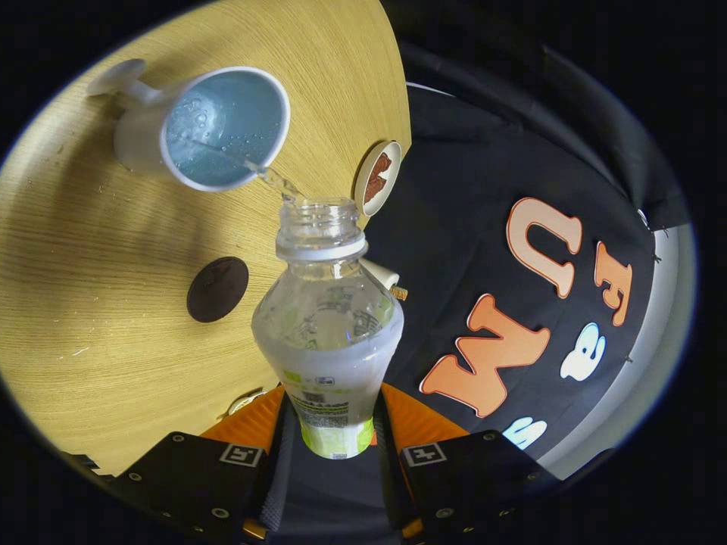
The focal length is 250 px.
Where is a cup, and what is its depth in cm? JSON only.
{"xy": [223, 108], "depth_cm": 12.9}
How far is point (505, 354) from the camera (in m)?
0.558
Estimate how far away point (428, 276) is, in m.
0.649
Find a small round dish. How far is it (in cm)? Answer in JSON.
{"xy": [388, 148], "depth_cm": 46.5}
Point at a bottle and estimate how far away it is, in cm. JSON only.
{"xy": [327, 319], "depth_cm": 8.3}
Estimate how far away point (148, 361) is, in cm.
23.7
